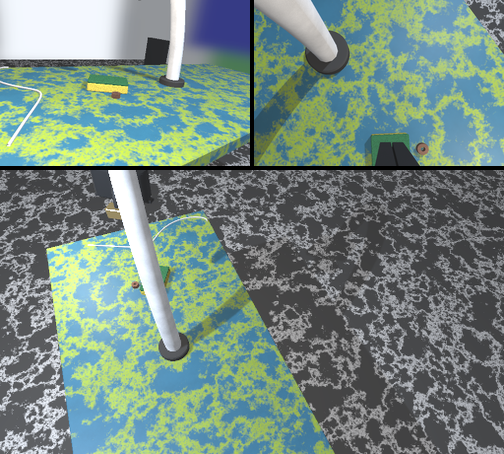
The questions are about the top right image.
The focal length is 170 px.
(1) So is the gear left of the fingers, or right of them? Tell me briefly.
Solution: I'm going with right.
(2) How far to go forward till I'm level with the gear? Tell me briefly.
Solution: 225mm along the approach axis.
